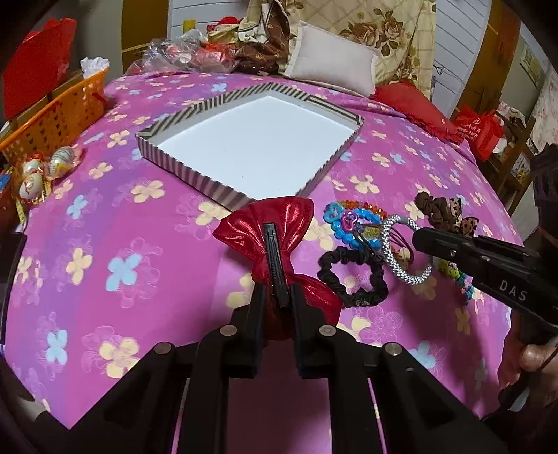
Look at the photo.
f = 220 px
1. What's the distance from my viewpoint to the spot at pixel [126, 261]?
A: 16 cm
B: 63 cm
C: 8 cm
D: 32 cm
A: 16 cm
2. What's the distance from my viewpoint to the spot at pixel [318, 173]?
A: 38 cm
B: 7 cm
C: 13 cm
D: 22 cm
D: 22 cm
3. What's the distance from my viewpoint to the spot at pixel [283, 370]?
A: 64 cm
B: 13 cm
C: 29 cm
D: 141 cm
B: 13 cm
4. What's the distance from my viewpoint to the spot at pixel [433, 342]?
A: 35 cm
B: 53 cm
C: 23 cm
D: 15 cm
D: 15 cm
